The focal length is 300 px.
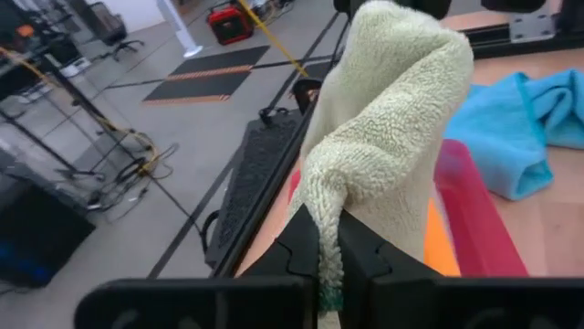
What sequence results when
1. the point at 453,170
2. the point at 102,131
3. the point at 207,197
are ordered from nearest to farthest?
the point at 453,170 → the point at 207,197 → the point at 102,131

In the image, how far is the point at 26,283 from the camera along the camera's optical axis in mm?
1886

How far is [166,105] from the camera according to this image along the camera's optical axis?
11.120 feet

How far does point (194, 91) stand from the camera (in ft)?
11.04

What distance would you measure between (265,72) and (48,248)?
90.98 inches

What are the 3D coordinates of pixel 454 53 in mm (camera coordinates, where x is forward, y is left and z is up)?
(110, -61, 43)

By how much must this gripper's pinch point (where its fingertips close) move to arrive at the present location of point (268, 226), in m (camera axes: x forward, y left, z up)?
(0.289, 0.045, -0.060)

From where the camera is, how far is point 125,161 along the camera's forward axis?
274.6cm

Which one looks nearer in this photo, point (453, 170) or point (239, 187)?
point (453, 170)

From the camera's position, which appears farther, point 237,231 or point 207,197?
point 207,197

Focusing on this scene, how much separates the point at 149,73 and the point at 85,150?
165.0 centimetres

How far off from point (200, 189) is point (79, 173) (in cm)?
152.3

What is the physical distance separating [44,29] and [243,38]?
2216 millimetres

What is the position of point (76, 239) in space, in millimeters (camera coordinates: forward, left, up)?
(2134, 1594, -530)

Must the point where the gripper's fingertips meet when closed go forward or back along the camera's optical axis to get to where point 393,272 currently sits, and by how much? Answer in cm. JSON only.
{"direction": "back", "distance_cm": 5.0}

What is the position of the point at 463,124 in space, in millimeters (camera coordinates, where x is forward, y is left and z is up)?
(351, -202, 51)

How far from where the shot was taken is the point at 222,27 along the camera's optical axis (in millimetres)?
3992

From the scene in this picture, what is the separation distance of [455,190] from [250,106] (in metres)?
2.48

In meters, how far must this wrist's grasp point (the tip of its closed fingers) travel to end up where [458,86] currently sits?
0.07

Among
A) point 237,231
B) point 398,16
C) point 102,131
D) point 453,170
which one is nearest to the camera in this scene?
point 398,16

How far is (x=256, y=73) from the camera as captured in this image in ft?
10.20

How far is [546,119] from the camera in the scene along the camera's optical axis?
1.081 feet

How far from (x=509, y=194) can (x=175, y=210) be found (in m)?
2.00

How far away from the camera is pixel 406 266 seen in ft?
0.20

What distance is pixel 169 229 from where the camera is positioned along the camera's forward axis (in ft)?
6.19

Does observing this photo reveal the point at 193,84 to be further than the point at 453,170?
Yes

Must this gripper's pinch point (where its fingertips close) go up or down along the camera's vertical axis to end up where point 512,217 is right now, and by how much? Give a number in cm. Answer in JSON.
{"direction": "down", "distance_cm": 3.1}
